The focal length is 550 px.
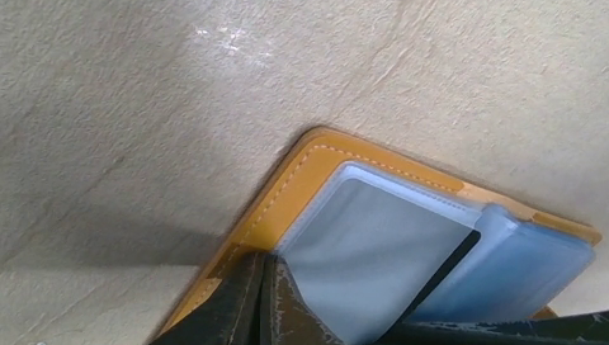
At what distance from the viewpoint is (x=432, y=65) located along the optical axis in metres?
0.13

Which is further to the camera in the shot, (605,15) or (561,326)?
(561,326)

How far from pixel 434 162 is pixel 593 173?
0.07 m

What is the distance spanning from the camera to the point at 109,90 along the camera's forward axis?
10.1 centimetres

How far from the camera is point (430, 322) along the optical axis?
18.6cm

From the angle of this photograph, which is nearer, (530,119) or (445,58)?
(445,58)

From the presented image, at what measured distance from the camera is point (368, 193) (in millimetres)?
143

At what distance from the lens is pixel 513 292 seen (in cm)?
20.3

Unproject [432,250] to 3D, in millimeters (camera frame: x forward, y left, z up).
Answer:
(167, -39, -24)

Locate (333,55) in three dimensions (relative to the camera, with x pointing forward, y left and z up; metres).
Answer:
(0.116, -0.006, 0.025)

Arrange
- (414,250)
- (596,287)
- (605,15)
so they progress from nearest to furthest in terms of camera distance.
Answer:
(605,15) → (414,250) → (596,287)

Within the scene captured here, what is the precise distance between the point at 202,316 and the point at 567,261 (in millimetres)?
162

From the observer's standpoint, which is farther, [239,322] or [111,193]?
[111,193]

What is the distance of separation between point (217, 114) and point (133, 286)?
0.06 m

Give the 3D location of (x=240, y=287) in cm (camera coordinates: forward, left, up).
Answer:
(11.3, 1.3, -2.4)

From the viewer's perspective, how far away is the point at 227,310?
10.0cm

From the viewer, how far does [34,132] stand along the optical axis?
0.10 m

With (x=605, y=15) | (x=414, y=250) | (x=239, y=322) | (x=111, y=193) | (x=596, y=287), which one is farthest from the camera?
(x=596, y=287)

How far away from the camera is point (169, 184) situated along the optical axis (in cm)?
12.2

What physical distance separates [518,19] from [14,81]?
10.9 centimetres

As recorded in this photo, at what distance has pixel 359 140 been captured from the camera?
0.443 feet

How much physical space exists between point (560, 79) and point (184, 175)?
0.10 meters

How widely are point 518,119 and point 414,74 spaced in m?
0.04
